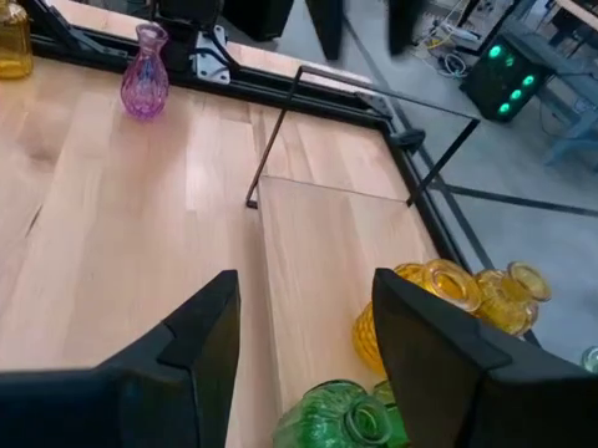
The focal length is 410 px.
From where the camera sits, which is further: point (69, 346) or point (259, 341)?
point (259, 341)

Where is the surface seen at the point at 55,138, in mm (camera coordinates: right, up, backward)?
(-281, 98, -440)

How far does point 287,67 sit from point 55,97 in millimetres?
427

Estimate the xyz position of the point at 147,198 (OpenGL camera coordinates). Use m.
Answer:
(-0.168, 0.028, -0.433)

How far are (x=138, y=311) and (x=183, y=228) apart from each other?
11.0 cm

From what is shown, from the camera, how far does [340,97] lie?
724 millimetres

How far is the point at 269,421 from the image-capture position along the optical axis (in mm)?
329

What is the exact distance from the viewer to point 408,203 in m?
0.54

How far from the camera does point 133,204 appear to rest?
1.382ft

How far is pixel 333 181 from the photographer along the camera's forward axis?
579mm

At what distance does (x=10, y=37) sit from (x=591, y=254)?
2.98 meters

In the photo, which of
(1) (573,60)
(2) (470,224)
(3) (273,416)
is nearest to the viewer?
(3) (273,416)

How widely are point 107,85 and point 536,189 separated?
2.99 m

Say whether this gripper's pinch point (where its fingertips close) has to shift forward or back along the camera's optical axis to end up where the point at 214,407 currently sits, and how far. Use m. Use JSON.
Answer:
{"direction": "back", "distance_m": 0.035}

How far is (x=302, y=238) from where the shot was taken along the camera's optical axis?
41.7 cm

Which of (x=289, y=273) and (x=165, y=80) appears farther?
(x=165, y=80)

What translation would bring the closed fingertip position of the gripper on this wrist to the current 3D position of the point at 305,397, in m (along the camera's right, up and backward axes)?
(0.003, -0.097, -0.161)

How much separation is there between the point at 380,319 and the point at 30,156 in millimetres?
451

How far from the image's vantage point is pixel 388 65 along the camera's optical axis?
3.46m

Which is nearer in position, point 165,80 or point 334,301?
point 334,301

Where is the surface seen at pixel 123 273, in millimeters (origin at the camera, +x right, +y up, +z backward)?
(-164, -46, -364)

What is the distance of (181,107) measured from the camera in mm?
568

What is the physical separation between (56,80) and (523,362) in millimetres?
608

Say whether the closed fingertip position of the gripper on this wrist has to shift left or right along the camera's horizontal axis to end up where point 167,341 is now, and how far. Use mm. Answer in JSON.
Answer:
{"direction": "left", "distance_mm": 23}

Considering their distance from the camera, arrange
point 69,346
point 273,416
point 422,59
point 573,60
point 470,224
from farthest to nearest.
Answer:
point 422,59, point 573,60, point 470,224, point 273,416, point 69,346

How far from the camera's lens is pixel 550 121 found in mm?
3781

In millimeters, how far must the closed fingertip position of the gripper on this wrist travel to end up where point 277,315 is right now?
245
